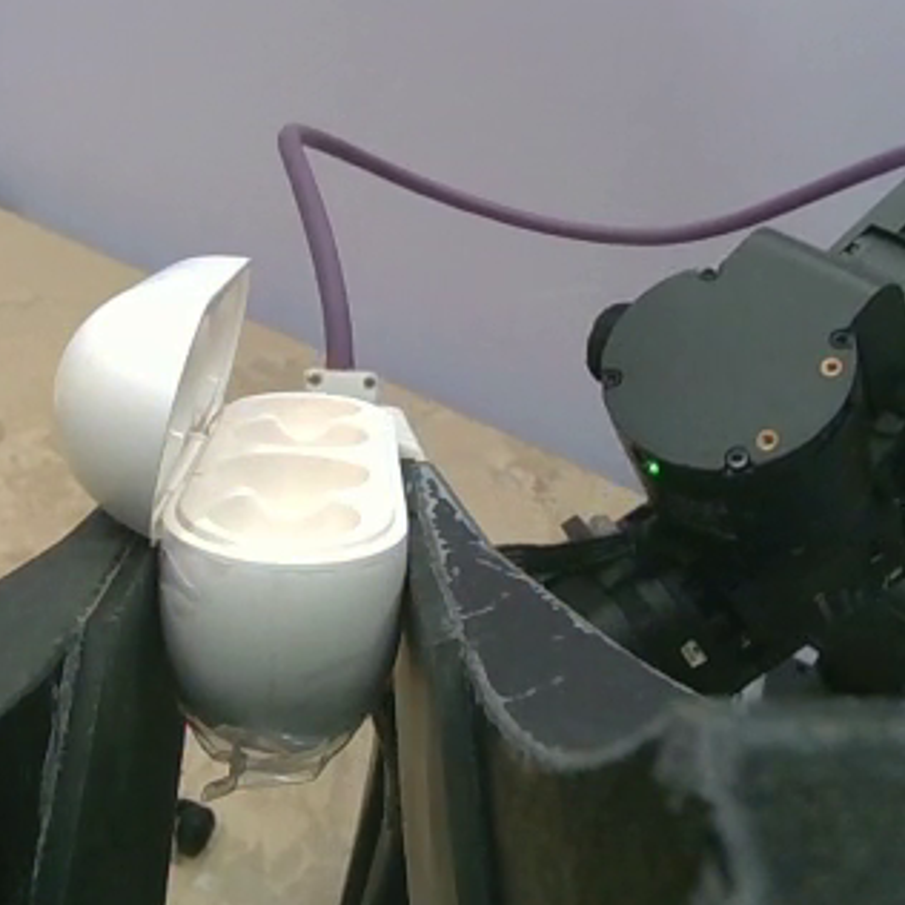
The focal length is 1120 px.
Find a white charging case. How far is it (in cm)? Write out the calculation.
Pixel: (270, 505)
Endpoints: (161, 273), (352, 730)
Size in the image = √((352 - 161)² + (730 - 273)²) = 495 px
Actual size ≈ 4.9 cm
Distance from the camera = focal length · actual size / size in the image = 1120 · 4.9 / 495 = 11.1 cm
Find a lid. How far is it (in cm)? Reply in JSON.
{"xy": [144, 373], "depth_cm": 10.4}
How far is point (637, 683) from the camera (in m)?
0.078
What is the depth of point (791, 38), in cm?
69.6
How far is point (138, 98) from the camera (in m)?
0.913
